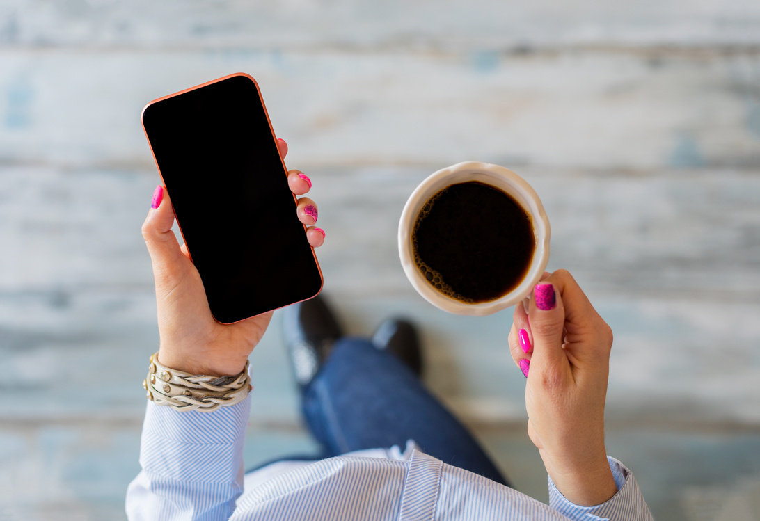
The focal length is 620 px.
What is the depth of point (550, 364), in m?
0.352
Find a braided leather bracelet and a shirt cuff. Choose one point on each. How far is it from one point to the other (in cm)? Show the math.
Braided leather bracelet: pixel (194, 388), depth ≈ 40.5 cm
Shirt cuff: pixel (195, 443), depth ≈ 40.6 cm
Offset across the image ≈ 3.6 cm
Depth offset = 40.6 - 40.5 = 0.1 cm
Straight-line distance = sqrt(offset across the image^2 + depth offset^2) = sqrt(3.6^2 + 0.1^2) = 3.6 cm
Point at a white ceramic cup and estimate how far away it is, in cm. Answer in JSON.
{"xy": [498, 183], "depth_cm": 34.5}
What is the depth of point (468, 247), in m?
0.353
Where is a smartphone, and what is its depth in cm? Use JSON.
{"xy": [231, 198], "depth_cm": 40.1}
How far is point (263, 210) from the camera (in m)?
0.406
